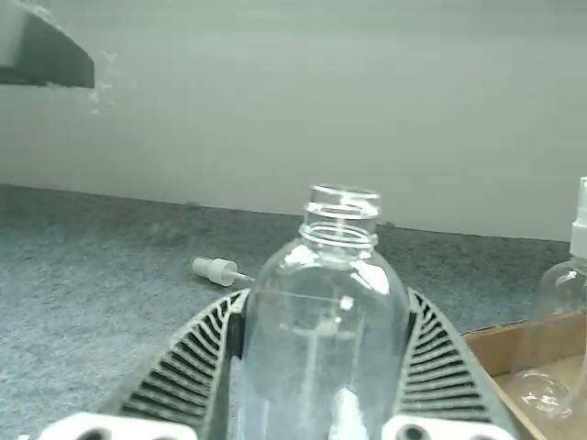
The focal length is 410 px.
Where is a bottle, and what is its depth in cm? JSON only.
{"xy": [326, 316], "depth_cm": 10.7}
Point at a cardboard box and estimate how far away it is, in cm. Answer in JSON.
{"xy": [493, 344], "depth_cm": 26.9}
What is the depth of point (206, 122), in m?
0.482
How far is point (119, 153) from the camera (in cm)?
52.9
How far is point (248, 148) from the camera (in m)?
0.484
